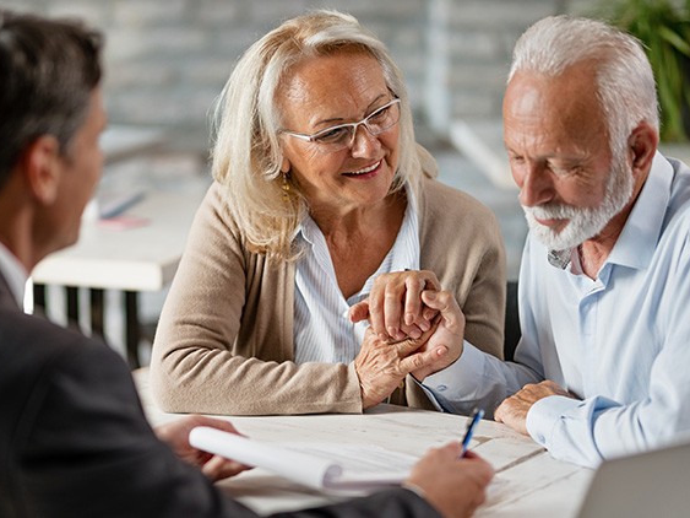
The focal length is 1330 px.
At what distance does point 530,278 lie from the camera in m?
2.11

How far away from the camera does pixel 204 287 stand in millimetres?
2100

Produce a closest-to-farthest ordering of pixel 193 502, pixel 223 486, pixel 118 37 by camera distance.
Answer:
pixel 193 502, pixel 223 486, pixel 118 37

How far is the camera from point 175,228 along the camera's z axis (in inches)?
129

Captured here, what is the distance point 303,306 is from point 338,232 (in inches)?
5.9

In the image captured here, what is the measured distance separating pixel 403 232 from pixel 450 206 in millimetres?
97

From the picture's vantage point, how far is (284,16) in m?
4.60

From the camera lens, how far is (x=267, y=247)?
2.15 meters

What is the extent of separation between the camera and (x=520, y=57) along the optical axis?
1.84m

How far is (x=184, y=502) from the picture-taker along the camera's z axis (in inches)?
49.7

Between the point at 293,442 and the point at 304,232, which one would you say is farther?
the point at 304,232

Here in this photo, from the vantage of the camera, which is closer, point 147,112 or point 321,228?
point 321,228

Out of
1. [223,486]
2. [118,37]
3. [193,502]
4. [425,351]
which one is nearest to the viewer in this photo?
[193,502]

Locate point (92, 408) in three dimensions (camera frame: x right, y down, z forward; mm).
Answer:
(-231, 136, 1208)

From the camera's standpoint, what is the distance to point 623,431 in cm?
171

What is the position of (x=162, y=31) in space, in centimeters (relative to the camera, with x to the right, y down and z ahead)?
(-64, -80, 463)

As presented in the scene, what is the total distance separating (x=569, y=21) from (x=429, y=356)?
0.53 m

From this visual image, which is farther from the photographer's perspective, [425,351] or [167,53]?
[167,53]

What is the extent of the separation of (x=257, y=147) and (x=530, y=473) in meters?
0.78

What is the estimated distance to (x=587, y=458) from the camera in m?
1.73

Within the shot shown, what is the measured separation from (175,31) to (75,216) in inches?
134

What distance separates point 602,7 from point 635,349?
2236 millimetres

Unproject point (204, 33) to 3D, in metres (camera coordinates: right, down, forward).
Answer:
(-0.49, -0.78, 4.62)
